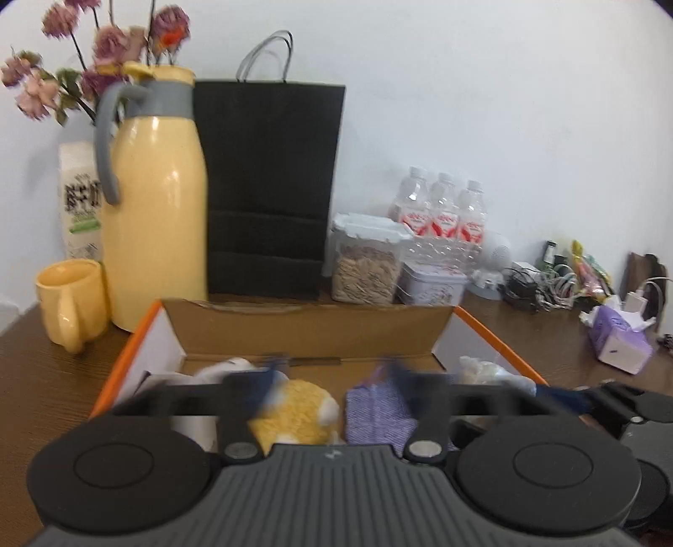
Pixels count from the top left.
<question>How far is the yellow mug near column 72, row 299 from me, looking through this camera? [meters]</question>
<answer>Approx. 0.241 meters.</answer>
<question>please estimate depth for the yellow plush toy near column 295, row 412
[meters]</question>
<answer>Approx. 0.187 meters.</answer>
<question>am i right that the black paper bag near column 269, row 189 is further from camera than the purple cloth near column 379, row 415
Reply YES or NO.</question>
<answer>YES.</answer>
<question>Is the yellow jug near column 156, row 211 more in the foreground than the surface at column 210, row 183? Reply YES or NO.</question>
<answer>YES.</answer>
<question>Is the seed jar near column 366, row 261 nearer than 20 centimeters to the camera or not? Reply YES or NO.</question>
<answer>NO.</answer>
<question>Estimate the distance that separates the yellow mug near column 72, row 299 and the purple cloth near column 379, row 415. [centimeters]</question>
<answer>Approx. 32.0 centimeters.</answer>
